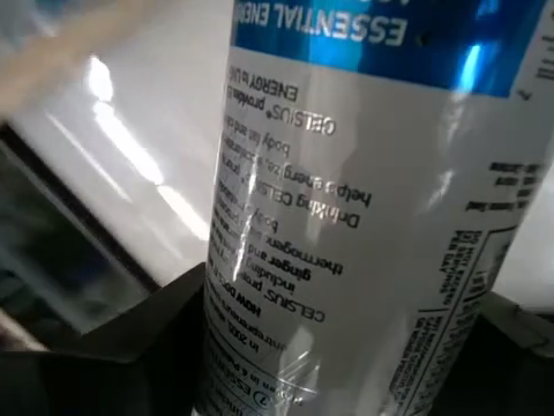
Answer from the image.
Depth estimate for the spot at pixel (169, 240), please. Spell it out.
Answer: forty-two centimetres
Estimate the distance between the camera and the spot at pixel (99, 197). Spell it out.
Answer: forty-three centimetres
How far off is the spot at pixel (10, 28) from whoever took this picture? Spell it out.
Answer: twenty-four centimetres
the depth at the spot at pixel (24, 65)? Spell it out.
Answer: twenty-six centimetres
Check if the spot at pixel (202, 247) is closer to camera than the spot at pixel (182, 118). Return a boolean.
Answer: false
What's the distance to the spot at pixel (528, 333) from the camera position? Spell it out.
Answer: six centimetres
